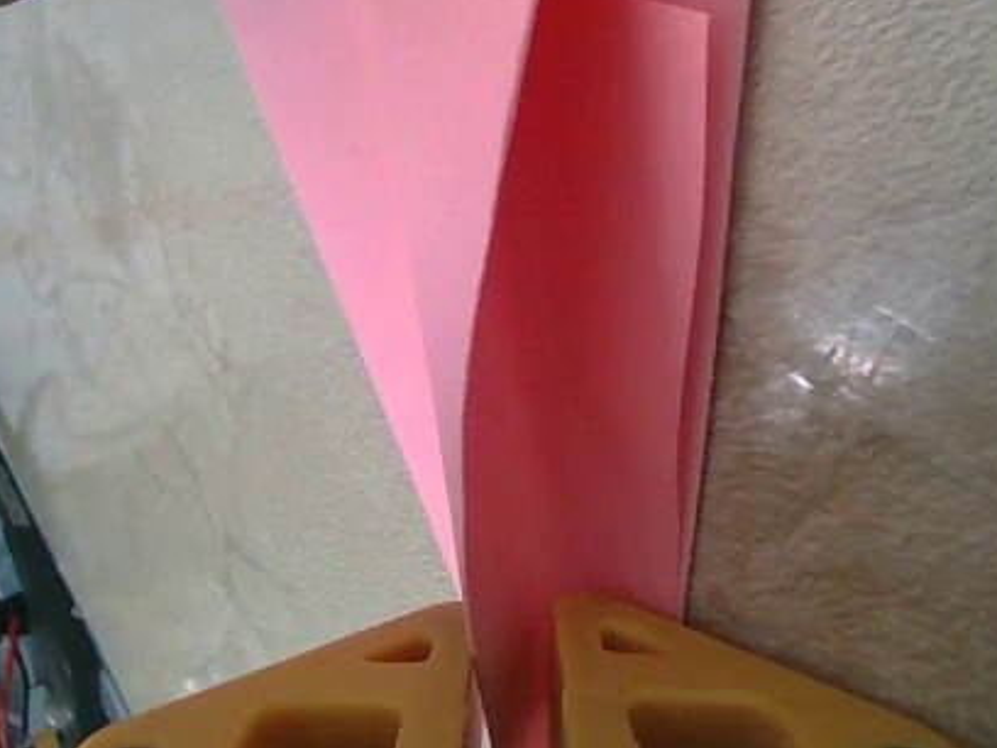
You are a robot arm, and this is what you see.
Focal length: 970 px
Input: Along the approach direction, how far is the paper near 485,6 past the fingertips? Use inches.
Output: roughly 0.6 inches
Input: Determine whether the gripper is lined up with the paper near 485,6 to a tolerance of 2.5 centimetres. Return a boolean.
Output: false
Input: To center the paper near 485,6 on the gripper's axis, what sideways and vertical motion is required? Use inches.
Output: 0.1 inches to the left and 2.3 inches up
